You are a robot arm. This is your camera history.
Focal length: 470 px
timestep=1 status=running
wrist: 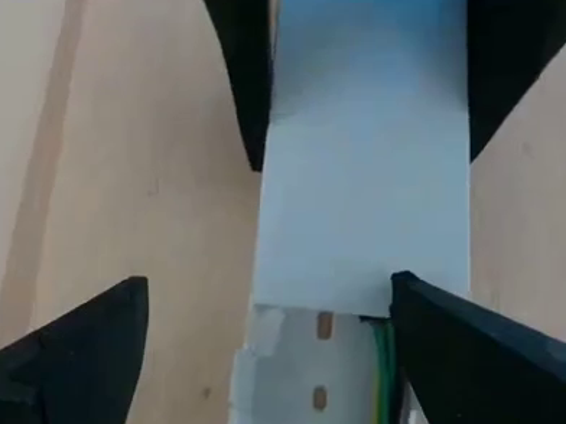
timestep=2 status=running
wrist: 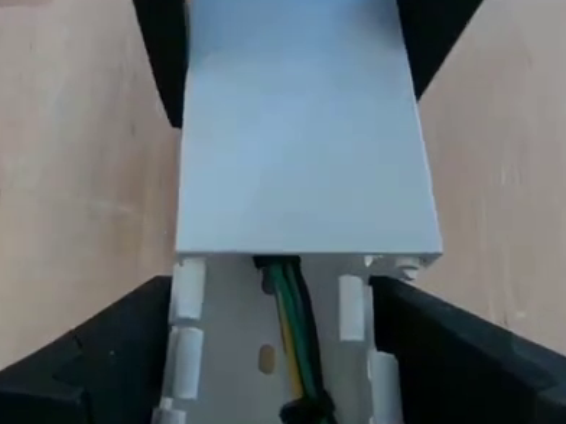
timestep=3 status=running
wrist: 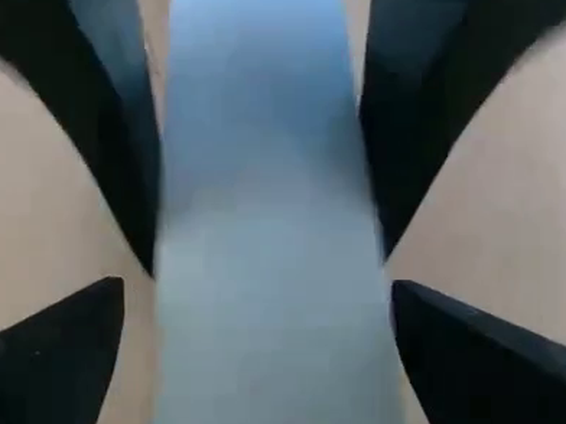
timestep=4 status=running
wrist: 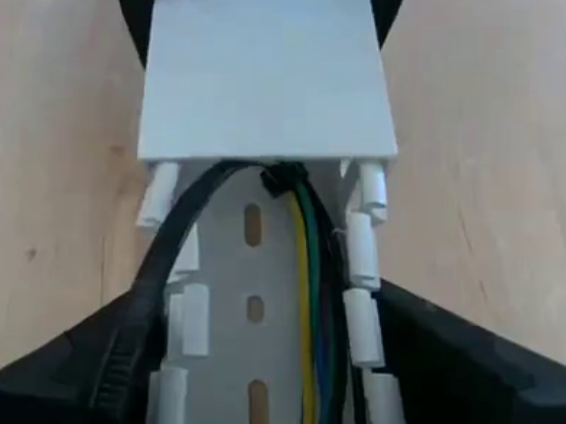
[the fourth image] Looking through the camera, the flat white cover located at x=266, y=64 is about 10 cm away.
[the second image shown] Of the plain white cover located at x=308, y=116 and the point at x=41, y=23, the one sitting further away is the point at x=41, y=23.
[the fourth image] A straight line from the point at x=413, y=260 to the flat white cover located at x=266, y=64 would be 7 cm long.
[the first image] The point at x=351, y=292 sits 10 cm from the camera.
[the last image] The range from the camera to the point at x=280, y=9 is 11 cm.
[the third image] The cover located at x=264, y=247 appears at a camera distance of 11 cm.
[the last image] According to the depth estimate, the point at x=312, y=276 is 12 cm from the camera.
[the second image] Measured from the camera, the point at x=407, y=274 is 8 cm away.
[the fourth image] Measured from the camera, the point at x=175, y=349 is 9 cm away.
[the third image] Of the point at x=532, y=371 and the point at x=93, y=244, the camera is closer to the point at x=532, y=371.
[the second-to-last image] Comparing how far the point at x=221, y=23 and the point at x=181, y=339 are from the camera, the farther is the point at x=221, y=23.
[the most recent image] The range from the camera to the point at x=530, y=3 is 19 cm.
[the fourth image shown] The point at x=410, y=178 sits 15 cm from the camera.
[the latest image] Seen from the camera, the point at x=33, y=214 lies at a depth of 13 cm.
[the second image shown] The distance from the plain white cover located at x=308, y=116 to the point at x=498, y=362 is 5 cm.
